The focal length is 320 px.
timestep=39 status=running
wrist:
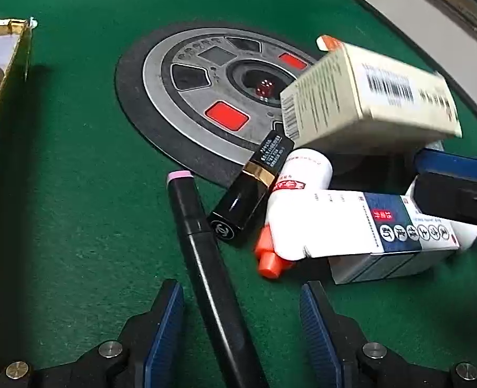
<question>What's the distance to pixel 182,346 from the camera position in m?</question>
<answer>0.120 meters</answer>
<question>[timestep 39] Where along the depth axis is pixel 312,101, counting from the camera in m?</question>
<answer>0.170 meters</answer>
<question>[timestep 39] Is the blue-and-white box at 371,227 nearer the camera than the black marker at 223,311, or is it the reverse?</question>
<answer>the black marker</answer>
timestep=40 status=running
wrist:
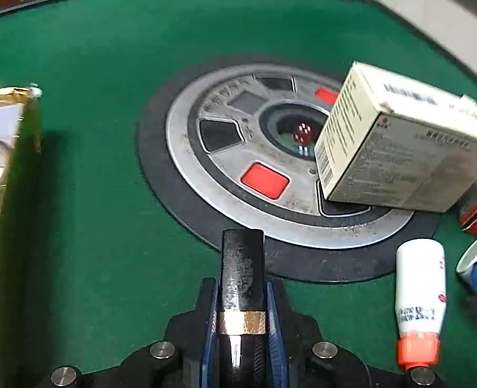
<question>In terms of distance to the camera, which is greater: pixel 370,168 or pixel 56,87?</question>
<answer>pixel 56,87</answer>
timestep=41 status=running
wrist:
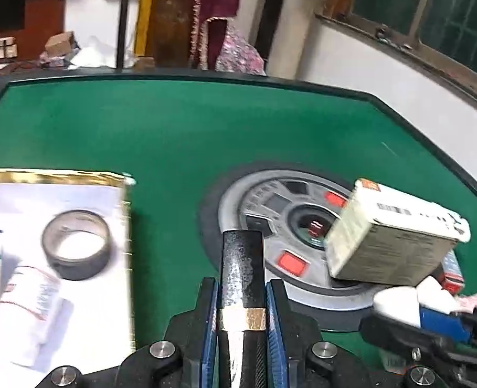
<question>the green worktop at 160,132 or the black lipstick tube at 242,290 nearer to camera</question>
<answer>the black lipstick tube</answer>
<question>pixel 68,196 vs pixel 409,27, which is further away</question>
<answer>pixel 409,27</answer>
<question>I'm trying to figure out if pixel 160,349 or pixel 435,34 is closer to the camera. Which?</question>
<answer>pixel 160,349</answer>
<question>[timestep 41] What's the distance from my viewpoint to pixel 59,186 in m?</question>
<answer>0.232 meters</answer>
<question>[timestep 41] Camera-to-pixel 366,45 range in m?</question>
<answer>1.553 meters</answer>
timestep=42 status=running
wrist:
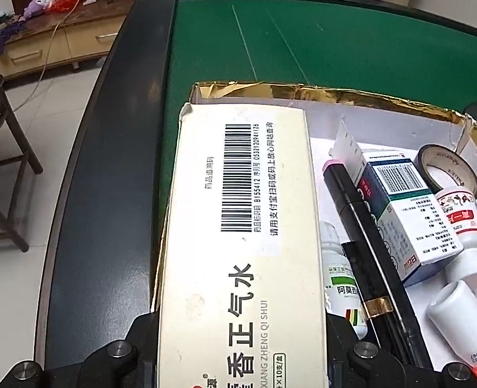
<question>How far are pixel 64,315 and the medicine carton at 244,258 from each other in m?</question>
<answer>0.110 meters</answer>
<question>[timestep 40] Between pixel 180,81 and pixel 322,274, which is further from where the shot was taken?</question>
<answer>pixel 180,81</answer>
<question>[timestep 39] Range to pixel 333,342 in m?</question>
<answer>0.081 meters</answer>
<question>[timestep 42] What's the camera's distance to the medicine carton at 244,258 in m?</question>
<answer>0.087 meters</answer>
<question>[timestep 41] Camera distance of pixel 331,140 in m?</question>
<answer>0.489 meters</answer>
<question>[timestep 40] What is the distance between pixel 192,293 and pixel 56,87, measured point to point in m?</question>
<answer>0.203 meters</answer>
